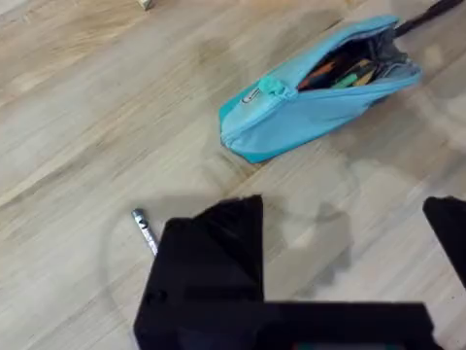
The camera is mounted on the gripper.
(1) At which pixel can you see the bag, and how far away, in cm?
Solution: column 316, row 92, 34cm
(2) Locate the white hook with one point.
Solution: Not in the image
